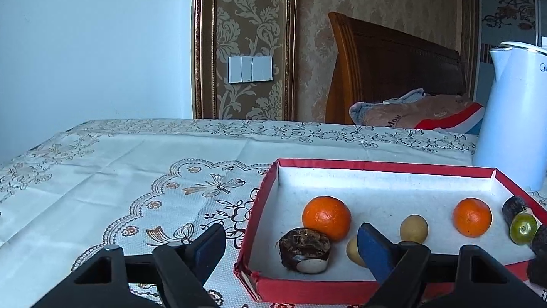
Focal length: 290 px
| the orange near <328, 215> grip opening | 0.04 metres |
